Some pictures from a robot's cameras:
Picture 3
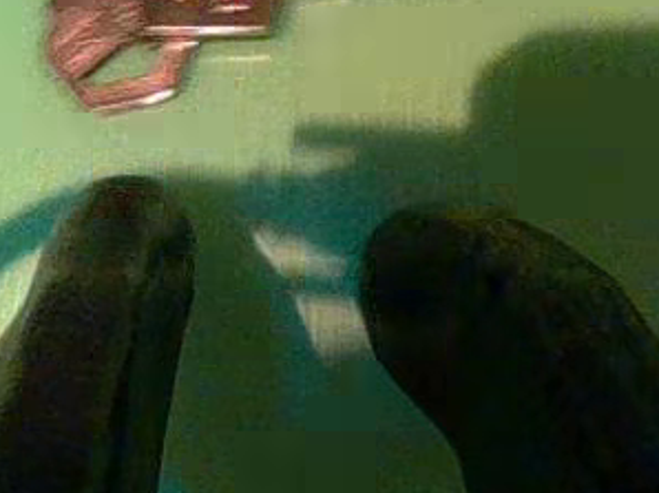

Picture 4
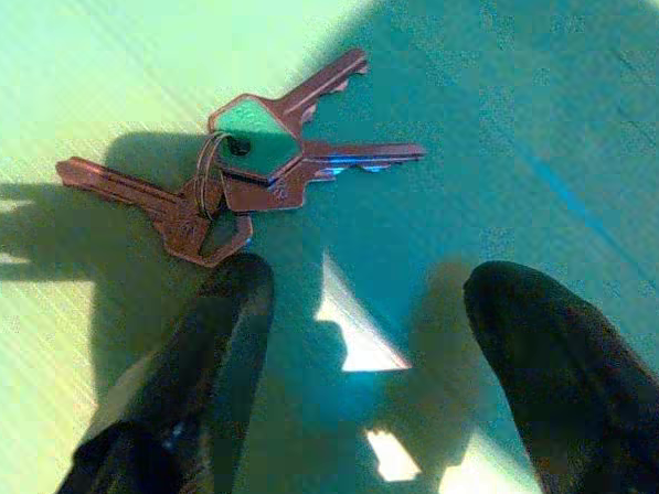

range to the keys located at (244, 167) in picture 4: 4.5 inches.
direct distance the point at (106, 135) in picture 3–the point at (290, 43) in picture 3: 1.1 inches.
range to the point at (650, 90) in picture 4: 5.3 inches.
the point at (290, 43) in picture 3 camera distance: 4.7 inches.
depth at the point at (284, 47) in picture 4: 4.9 inches.
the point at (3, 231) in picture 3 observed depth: 4.6 inches.
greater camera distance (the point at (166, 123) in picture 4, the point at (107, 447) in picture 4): The point at (166, 123) in picture 4.
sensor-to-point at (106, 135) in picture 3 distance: 4.6 inches.
